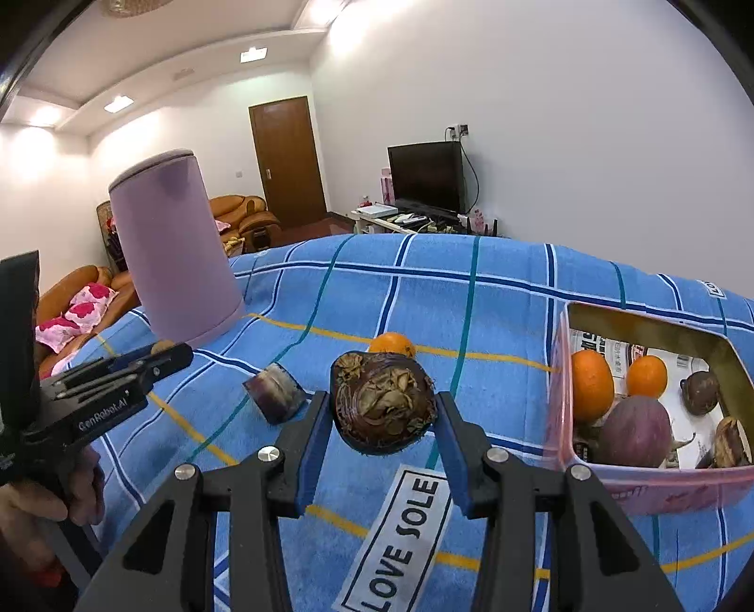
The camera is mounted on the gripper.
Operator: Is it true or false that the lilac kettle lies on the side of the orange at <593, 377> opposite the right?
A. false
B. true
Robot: B. true
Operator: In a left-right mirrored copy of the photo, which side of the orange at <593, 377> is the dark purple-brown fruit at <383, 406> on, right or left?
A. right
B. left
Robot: A. right
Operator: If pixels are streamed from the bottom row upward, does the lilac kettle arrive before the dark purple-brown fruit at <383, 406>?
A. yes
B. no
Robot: B. no
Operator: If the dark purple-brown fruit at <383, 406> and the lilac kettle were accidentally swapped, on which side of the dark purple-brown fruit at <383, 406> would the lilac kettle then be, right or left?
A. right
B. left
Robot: A. right
